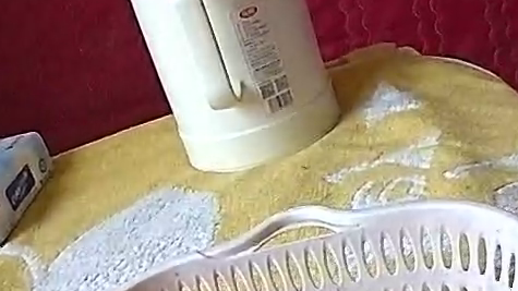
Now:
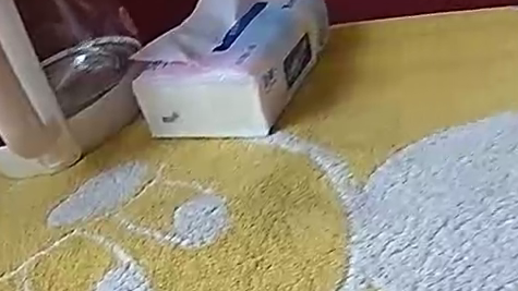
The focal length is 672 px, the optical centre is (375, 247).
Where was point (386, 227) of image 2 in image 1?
[52, 290]
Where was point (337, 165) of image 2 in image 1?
[35, 257]
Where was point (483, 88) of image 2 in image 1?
[149, 179]
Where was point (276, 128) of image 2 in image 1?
[6, 241]
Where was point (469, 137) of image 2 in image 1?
[123, 217]
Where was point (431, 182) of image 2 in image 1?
[88, 254]
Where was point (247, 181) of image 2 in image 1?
out of view
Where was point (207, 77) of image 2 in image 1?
out of view
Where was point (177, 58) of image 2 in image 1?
out of view
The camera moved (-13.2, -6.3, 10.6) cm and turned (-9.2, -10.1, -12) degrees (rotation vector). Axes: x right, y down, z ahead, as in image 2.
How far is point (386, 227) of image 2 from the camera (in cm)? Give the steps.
Match in image 1: (52, 290)
Lens distortion: too large to triangulate
Depth ≈ 30.9 cm
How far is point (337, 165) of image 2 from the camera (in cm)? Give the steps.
Match in image 1: (35, 257)
Lens distortion: too large to triangulate
Depth ≈ 35.9 cm
